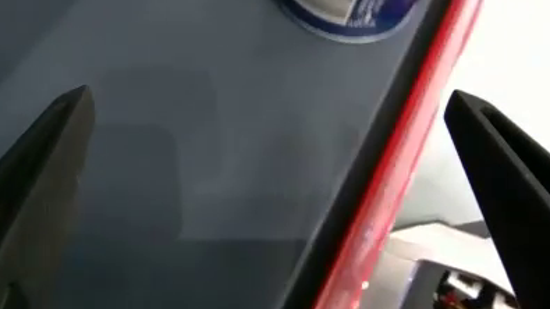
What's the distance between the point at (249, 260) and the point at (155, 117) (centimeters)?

6

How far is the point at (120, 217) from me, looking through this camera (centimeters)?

15

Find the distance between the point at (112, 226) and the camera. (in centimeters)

15

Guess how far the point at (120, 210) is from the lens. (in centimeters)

15

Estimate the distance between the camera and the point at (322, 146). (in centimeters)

17

